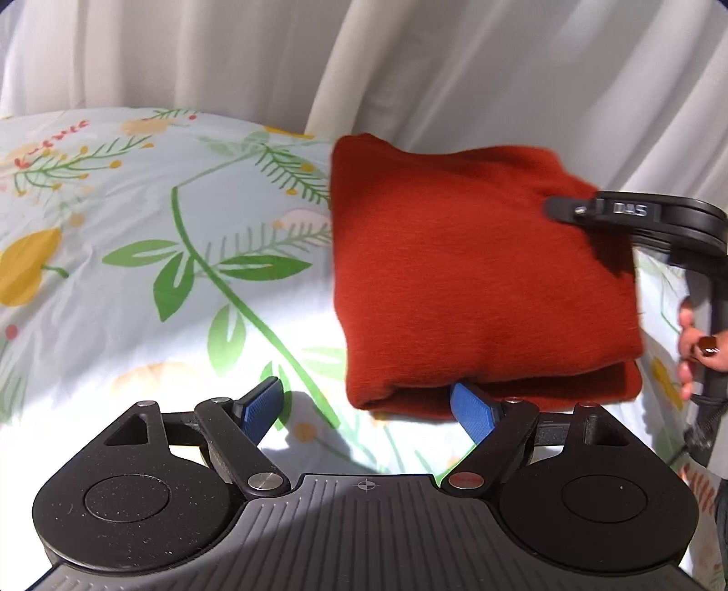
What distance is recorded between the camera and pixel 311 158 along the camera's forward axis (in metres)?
0.312

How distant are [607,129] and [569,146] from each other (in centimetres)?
7.2

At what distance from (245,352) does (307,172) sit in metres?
0.192

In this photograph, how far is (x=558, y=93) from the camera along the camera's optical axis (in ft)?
1.078

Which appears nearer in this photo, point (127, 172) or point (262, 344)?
point (262, 344)

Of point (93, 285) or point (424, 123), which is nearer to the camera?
point (93, 285)

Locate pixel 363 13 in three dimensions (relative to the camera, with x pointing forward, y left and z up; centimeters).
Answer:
(24.9, 0.1, 28.9)

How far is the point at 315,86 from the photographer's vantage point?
1.108 ft

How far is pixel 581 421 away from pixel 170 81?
1.623ft

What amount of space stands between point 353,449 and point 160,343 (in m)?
0.114

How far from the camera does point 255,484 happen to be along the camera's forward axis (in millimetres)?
59

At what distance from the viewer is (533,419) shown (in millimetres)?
82

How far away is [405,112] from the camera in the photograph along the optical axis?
0.378 meters

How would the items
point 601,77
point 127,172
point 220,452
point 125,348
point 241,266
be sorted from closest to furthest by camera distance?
point 220,452, point 125,348, point 241,266, point 127,172, point 601,77

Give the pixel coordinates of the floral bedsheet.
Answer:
(150, 254)

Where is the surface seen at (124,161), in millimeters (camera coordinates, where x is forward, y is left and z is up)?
(238, 225, 131)

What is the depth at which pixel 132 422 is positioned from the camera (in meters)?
0.076

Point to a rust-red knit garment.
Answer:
(473, 282)

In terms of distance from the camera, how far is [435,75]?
1.100ft
